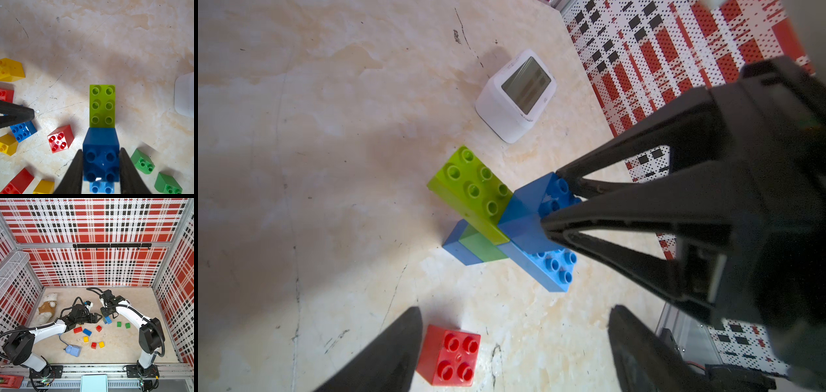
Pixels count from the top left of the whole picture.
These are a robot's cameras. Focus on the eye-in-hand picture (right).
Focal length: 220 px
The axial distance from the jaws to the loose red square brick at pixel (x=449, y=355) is 31 millimeters.
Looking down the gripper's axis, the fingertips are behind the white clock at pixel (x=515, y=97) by 243 millimeters.
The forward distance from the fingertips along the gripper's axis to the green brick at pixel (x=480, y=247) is 82 millimeters.
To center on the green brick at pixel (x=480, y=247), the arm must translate left.
